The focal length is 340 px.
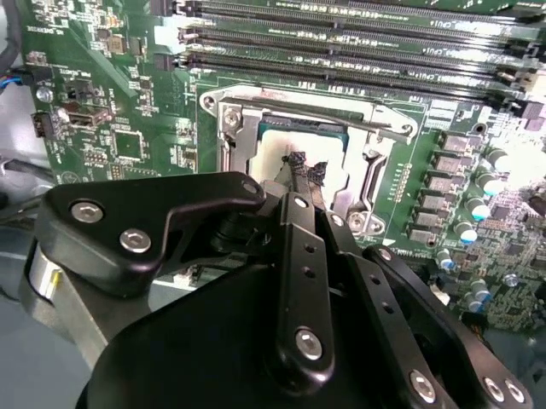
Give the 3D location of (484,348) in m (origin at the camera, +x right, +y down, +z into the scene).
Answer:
(0.057, 0.039, 0.089)

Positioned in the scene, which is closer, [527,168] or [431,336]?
[431,336]

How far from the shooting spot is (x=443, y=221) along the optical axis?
0.584 ft

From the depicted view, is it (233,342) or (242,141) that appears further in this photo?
(242,141)

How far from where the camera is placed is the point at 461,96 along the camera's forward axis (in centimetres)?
14.4

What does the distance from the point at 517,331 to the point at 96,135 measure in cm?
27.6

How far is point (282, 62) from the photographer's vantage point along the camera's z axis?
148mm

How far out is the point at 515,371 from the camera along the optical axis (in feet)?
0.608

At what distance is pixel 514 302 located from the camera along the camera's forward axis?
0.651 feet

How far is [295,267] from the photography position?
0.269 ft

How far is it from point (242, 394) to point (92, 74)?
0.546 ft

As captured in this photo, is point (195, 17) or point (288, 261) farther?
point (195, 17)

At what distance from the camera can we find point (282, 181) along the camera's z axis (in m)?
0.148

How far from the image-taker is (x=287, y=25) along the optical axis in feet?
0.457

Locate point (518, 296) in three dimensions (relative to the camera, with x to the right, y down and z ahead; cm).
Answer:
(14.5, 5.5, 19.6)

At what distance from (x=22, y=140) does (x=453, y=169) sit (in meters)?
0.245

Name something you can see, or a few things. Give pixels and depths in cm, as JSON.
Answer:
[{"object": "thin metal cpu cover", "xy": [294, 115], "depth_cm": 15.7}]
